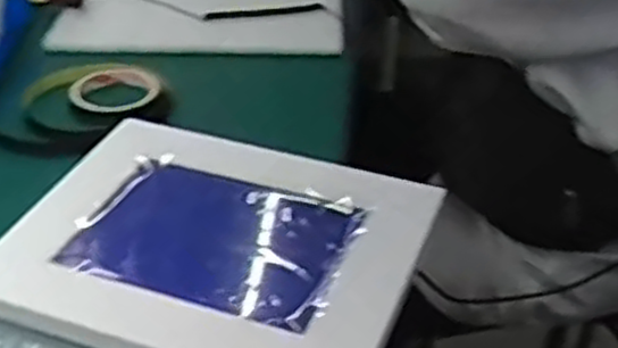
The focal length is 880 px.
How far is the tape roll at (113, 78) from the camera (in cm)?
88.5
